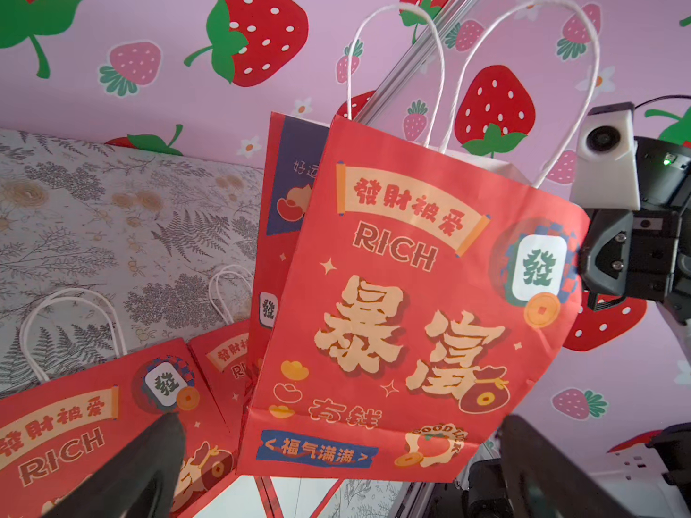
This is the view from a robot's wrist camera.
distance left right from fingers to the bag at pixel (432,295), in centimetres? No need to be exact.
5 cm to the right
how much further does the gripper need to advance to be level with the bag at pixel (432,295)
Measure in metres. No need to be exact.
0.09 m
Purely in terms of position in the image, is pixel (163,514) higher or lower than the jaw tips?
lower
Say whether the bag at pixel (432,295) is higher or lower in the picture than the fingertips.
higher
